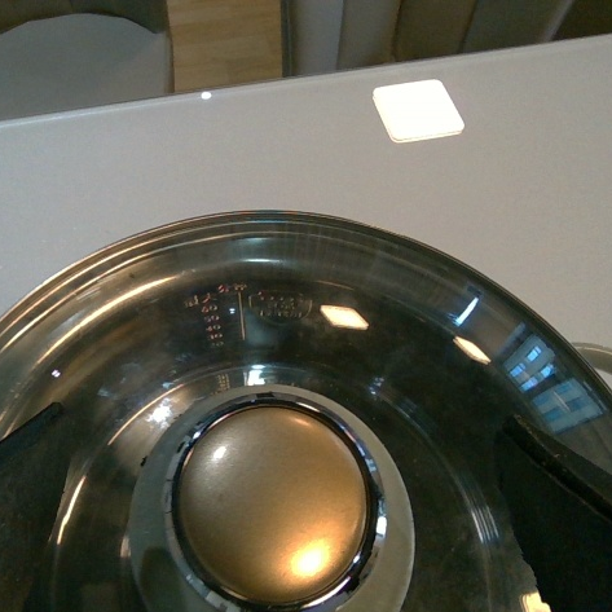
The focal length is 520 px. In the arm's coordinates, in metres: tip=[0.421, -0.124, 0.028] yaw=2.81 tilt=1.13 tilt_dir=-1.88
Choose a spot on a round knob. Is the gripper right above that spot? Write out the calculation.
Round knob: at (271, 501)
Where the gripper would land: (277, 446)
Gap right in the image ≈ -0.001 m
Gap up in the image ≈ -0.011 m
Image right, in the arm's axes = (cos(yaw), sin(yaw)) = (cos(2.81), sin(2.81)) = (-0.946, 0.326)
Image up, in the arm's axes = (-sin(yaw), cos(yaw)) = (-0.326, -0.946)
Move = gap right * image right + gap up * image up = -0.001 * (-0.946, 0.326) + (-0.011) * (-0.326, -0.946) = (0.005, 0.010) m
Target = tip + move = (0.421, -0.124) + (0.005, 0.010) = (0.426, -0.114) m
Distance to move = sqrt(0.005^2 + 0.010^2) = 0.011 m
Lined up (within 0.02 m)? 0.011 < 0.02, so yes
